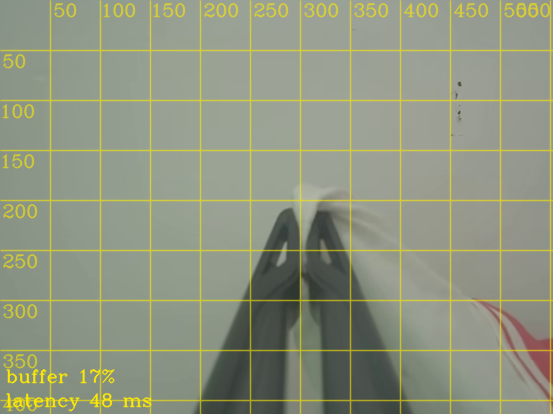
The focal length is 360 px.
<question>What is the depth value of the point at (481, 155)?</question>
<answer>31.7 centimetres</answer>
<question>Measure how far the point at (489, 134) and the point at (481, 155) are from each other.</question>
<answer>2.1 centimetres</answer>
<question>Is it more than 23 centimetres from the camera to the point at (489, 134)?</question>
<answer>Yep</answer>
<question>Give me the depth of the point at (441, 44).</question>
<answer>31.9 centimetres</answer>
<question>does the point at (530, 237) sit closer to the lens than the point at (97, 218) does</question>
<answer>Yep</answer>
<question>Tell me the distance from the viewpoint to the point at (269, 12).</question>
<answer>36.0 centimetres</answer>
